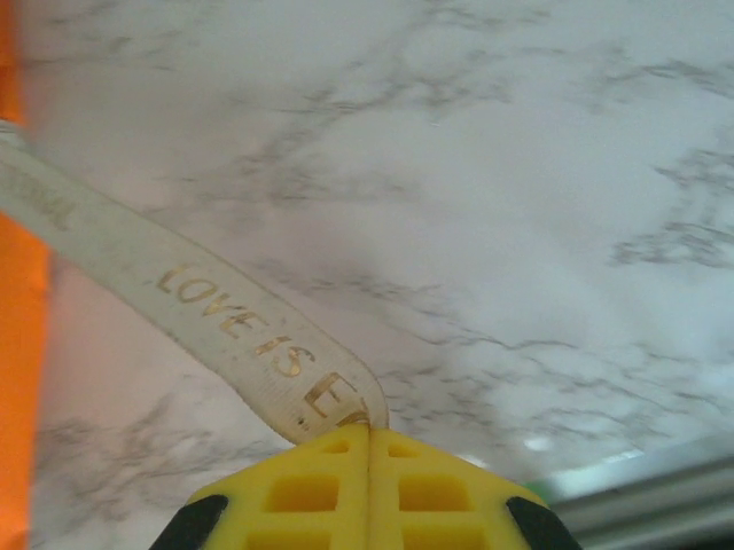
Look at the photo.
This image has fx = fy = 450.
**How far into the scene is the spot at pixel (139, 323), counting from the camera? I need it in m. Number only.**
0.258

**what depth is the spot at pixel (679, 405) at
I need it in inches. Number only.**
9.2

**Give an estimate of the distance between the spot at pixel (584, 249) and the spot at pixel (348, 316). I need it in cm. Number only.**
13.3

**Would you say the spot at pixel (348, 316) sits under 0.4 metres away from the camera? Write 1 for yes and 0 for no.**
1

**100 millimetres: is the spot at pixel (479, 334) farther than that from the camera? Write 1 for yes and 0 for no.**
1

